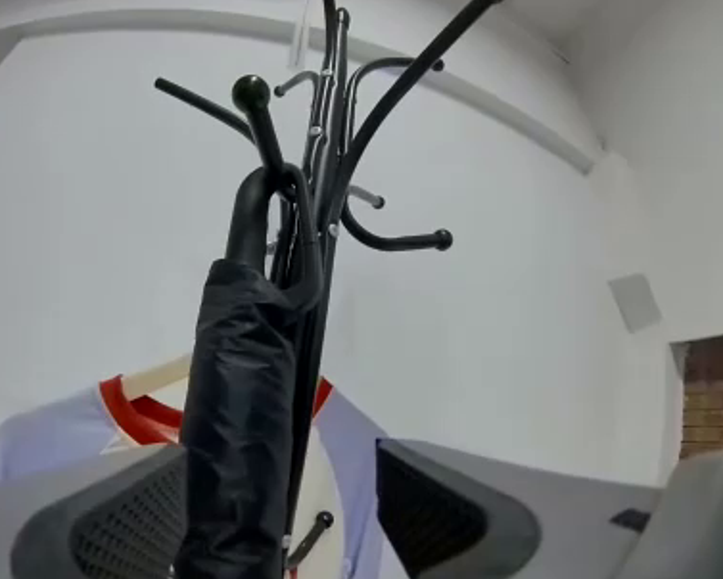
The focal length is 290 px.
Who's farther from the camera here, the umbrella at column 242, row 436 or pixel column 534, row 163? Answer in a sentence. That would be pixel column 534, row 163.
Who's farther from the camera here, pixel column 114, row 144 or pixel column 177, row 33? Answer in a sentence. That would be pixel column 177, row 33.
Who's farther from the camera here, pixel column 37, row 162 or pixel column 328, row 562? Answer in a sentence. That would be pixel column 37, row 162.
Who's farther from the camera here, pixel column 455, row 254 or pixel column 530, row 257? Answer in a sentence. That would be pixel column 530, row 257.
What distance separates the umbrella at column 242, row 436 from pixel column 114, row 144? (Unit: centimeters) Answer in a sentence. I'd say 73.6 centimetres.
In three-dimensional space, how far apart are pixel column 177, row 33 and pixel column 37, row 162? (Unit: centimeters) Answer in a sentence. The distance is about 59.3 centimetres.
